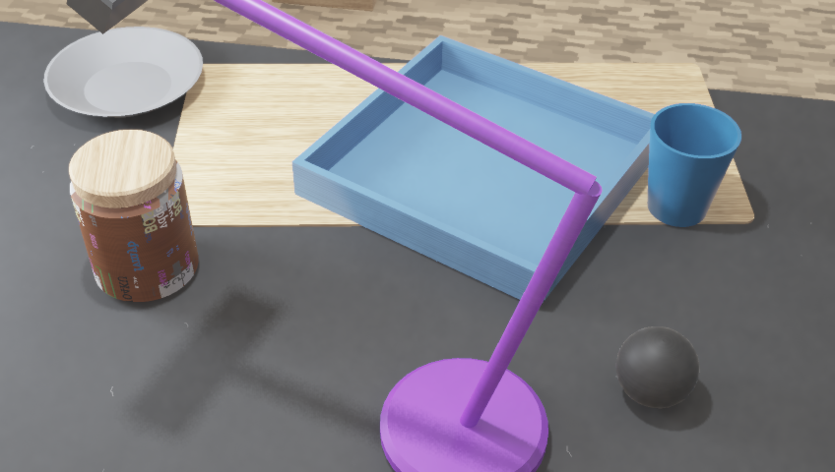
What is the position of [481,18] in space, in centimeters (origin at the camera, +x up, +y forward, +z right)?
(54.4, 261.5, 15.8)

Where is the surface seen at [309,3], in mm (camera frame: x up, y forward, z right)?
(586, 2640, -271)

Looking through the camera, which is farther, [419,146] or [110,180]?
[419,146]

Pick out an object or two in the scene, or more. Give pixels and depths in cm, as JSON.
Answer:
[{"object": "plate", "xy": [123, 72], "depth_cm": 102.0}, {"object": "cup", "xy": [682, 174], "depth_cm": 82.4}]

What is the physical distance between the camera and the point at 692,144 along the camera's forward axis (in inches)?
34.46

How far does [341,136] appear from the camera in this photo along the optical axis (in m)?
0.91

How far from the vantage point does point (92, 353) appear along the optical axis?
0.77 metres

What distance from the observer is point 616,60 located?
2487 millimetres

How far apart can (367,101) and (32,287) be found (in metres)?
0.32

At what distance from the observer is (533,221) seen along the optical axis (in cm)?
86.9

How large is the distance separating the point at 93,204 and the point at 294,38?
262mm

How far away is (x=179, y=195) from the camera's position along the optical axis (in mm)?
766

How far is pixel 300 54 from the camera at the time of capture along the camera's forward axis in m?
1.05

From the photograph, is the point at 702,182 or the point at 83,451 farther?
the point at 702,182

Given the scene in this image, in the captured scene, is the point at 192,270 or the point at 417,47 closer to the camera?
the point at 192,270

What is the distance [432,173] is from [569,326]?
0.654 ft

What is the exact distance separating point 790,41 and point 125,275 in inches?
84.99

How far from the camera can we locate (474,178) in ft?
2.98
